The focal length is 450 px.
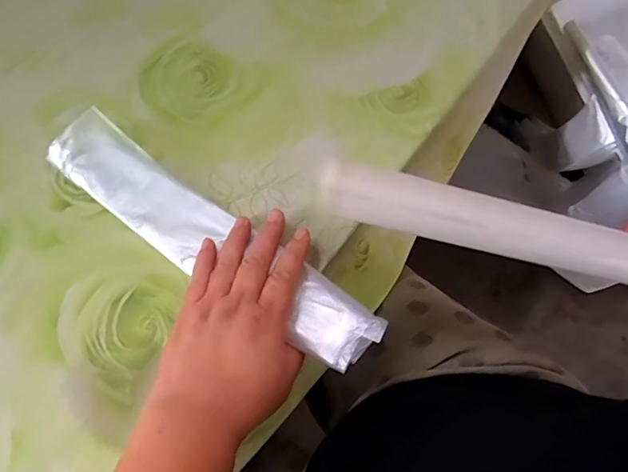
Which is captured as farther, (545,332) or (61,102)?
(545,332)

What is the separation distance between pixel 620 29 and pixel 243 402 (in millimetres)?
930

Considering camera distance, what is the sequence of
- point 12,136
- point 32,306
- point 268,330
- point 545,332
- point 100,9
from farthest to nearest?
1. point 545,332
2. point 100,9
3. point 12,136
4. point 32,306
5. point 268,330

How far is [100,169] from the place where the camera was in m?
0.392

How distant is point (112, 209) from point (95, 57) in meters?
0.173

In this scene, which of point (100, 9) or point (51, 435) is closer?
point (51, 435)

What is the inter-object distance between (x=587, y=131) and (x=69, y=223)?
74.7 centimetres

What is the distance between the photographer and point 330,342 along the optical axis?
0.341 meters

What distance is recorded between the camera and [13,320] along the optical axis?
14.16 inches

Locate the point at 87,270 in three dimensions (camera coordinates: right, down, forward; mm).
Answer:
(-190, 29, 378)

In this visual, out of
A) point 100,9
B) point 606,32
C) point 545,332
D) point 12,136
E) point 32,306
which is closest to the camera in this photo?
point 32,306

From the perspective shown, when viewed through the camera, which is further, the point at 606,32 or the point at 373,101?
the point at 606,32

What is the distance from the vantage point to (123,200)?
38.7cm

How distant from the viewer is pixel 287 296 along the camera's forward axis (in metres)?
0.339

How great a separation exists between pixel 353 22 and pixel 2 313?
1.417ft

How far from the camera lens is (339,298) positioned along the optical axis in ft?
1.169

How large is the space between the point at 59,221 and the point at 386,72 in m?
0.339

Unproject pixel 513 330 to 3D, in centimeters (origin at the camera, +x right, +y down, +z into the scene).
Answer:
(45.2, 21.5, 102.2)

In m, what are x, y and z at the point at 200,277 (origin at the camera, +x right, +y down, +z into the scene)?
(-0.089, 0.032, 0.353)

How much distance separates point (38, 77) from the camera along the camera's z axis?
17.28 inches

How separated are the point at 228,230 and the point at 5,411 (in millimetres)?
213

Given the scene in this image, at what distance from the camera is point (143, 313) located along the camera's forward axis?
36.7cm

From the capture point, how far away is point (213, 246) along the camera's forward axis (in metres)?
0.373
